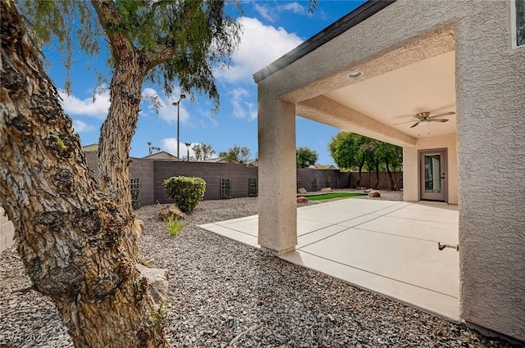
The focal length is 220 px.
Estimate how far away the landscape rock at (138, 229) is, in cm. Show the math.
Opposite edges: (139, 219), (136, 238)
Actual size ≈ 34.1 cm
Size in the image = √((139 − 136)² + (238 − 219)²) = 19 px
Distance from the camera = focal length × actual size ÷ size in the image = 220 × 34.1 ÷ 19 = 394.8 cm
